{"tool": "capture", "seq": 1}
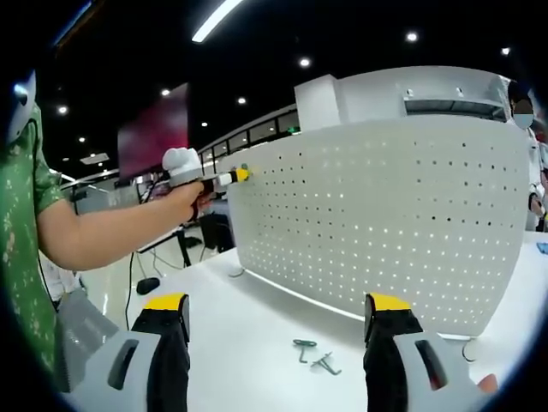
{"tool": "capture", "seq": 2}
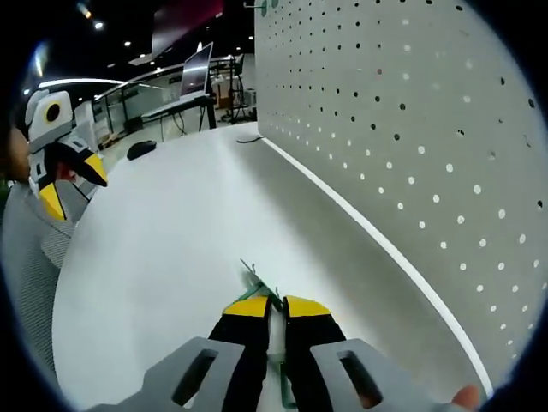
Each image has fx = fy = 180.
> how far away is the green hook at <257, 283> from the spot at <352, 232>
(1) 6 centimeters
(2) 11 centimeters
(2)
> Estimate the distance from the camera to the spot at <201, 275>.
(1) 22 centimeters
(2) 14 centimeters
(2)
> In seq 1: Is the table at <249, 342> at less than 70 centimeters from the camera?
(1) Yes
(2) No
(1)
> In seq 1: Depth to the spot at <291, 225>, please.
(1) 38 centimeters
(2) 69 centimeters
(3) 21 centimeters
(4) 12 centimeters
(1)
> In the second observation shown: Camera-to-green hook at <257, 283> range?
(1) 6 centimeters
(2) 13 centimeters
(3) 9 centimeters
(2)
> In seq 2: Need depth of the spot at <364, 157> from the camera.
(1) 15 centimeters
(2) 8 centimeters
(1)
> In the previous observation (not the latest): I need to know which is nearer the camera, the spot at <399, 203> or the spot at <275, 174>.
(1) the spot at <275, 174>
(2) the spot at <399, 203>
(2)
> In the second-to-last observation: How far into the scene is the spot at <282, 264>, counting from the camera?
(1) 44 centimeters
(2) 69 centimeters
(1)
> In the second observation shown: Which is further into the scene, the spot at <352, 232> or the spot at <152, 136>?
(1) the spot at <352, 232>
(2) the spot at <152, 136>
(2)
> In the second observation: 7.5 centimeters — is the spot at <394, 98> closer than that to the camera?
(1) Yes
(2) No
(2)
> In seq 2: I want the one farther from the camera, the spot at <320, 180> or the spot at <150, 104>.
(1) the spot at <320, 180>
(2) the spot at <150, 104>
(2)
